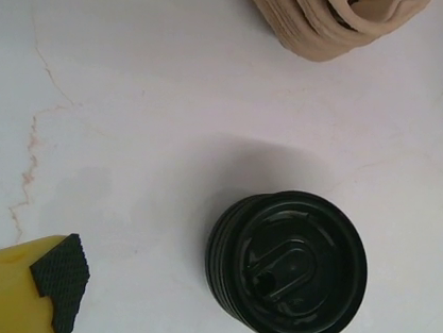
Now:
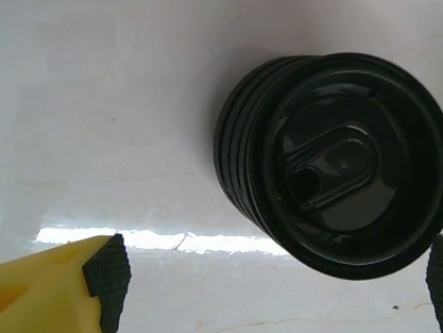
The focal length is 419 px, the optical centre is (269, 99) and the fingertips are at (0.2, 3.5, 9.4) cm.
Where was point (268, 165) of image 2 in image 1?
[238, 270]
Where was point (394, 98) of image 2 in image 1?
[322, 218]
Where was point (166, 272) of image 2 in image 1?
out of view
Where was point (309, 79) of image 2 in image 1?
[261, 211]
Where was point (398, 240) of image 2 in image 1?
[332, 317]
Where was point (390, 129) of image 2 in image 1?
[324, 239]
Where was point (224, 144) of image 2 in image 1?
[211, 261]
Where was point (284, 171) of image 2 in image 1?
[252, 276]
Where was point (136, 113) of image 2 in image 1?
[152, 246]
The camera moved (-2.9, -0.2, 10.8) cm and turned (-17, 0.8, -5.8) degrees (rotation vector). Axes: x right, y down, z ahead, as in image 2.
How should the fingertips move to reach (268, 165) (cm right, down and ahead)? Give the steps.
Same point in image 1: (238, 270)
Lens distortion: small
Without the rotation = (238, 270) rotated by (17, -0.8, 5.8) degrees = (225, 134)
Parallax in x = 225 − 268 = -43 px
Pixels from centre = 225 − 269 = -44 px
Depth = (focal length × move right − pixels from centre × move ahead) ÷ parallax = (419 × (-2.9) − (-44) × 10.8) ÷ (-43) = (-1215.1 − (-475.2)) ÷ (-43) = -739.9 ÷ (-43) = 17.2 cm
Right of the camera = (x − centre x) × depth ÷ focal length = (268 − 269) × 17.2 ÷ 419 = 0.0 cm
Down from the camera = (y − centre y) × depth ÷ focal length = (165 − 99) × 17.2 ÷ 419 = 2.7 cm
From the fingertips = (right, down, depth) − fingertips = (0.0, 2.7, 17.2) − (0.2, 3.5, 9.4) = (-0.2, -0.8, 7.8) cm
If I closed now, would that point be between the fingertips? no
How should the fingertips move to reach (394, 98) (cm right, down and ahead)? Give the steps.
Same point in image 1: (322, 218)
Lens distortion: small
Without the rotation = (322, 218) rotated by (17, -0.8, 5.8) degrees = (308, 95)
Parallax in x = 308 − 394 = -86 px
Pixels from centre = 308 − 269 = 39 px
Depth = (focal length × move right − pixels from centre × move ahead) ÷ parallax = (419 × (-2.9) − 39 × 10.8) ÷ (-86) = (-1215.1 − 421.2) ÷ (-86) = -1636.3 ÷ (-86) = 19.0 cm
Right of the camera = (x − centre x) × depth ÷ focal length = (394 − 269) × 19.0 ÷ 419 = 5.7 cm
Down from the camera = (y − centre y) × depth ÷ focal length = (98 − 99) × 19.0 ÷ 419 = 0.0 cm
From the fingertips = (right, down, depth) − fingertips = (5.7, 0.0, 19.0) − (0.2, 3.5, 9.4) = (5.5, -3.5, 9.6) cm
If I closed now, would that point be between the fingertips? no
